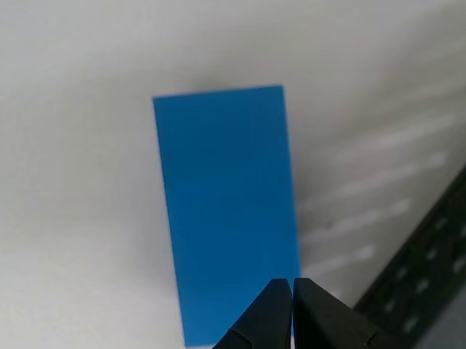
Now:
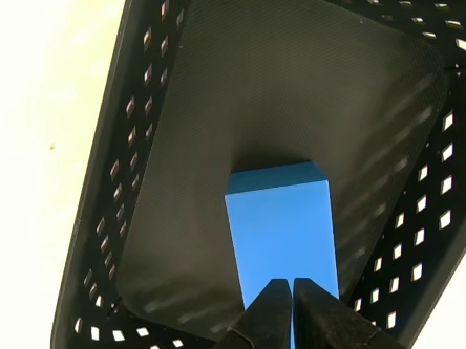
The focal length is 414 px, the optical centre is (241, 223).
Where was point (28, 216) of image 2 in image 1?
hidden
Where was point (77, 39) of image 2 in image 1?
[392, 141]
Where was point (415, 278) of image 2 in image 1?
moved
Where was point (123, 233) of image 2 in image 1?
out of view
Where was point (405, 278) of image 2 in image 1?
moved
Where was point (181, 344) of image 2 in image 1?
out of view
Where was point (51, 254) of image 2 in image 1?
out of view
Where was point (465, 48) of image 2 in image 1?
out of view
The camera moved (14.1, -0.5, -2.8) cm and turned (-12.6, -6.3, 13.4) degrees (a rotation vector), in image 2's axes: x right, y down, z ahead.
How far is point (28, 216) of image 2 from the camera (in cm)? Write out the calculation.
In image 1: hidden, so can't triangulate
Depth by eye ≈ 20.7 cm
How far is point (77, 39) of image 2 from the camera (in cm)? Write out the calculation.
In image 1: (392, 141)
Lens distortion: small
Without the rotation = (392, 141) rotated by (12.6, 6.3, -13.4) degrees = (423, -10)
Shift in x = 423 - 77 = 346 px
Pixels from centre = 423 - 241 = 182 px
Depth = (focal length * move right - pixels from centre * move ahead) / shift = (414 * 14.1 - 182 * (-2.8)) / 346 = (5837.4 - (-509.6)) / 346 = 6347 / 346 = 18.3 cm
